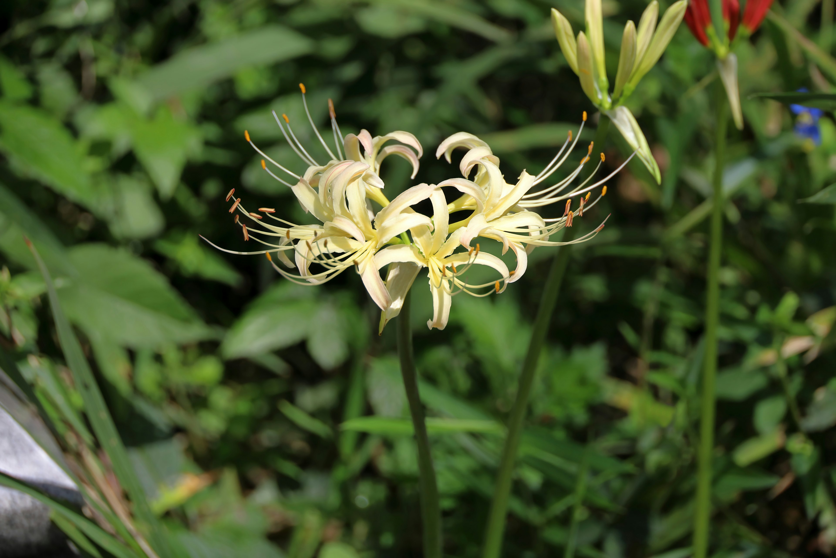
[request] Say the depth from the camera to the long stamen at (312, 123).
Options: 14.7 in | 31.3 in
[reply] 14.7 in
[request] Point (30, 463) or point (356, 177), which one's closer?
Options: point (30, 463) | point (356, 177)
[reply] point (356, 177)
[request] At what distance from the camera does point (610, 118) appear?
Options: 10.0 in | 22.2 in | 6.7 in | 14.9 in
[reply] 14.9 in
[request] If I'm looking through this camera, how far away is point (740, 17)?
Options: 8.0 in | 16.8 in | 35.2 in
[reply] 16.8 in
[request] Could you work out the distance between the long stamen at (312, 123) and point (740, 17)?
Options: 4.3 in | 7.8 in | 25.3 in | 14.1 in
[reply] 7.8 in
